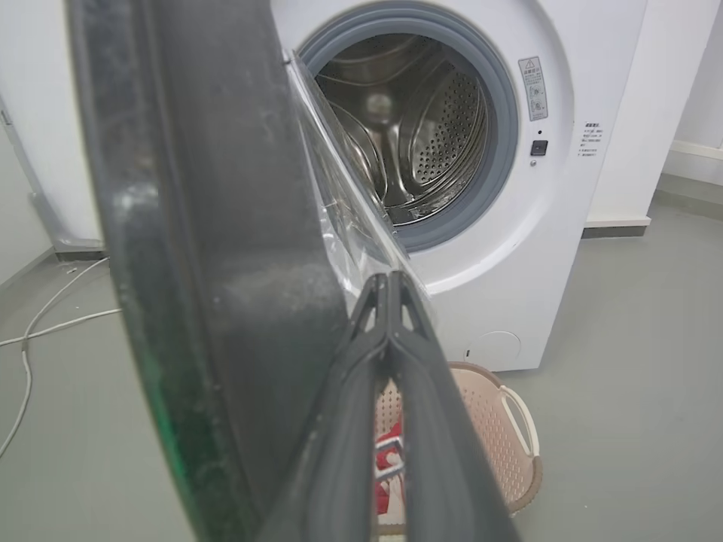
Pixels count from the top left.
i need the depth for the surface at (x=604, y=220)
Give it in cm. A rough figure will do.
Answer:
I'd say 120cm.
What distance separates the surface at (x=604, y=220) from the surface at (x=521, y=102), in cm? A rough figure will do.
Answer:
It comes to 96cm.
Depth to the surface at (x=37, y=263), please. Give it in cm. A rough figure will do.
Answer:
Maybe 114cm.
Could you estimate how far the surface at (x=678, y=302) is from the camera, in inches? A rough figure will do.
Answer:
Roughly 36in from the viewpoint.
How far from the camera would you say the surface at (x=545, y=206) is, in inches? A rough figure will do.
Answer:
21in, roughly.
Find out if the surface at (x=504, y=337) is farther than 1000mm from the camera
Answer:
no
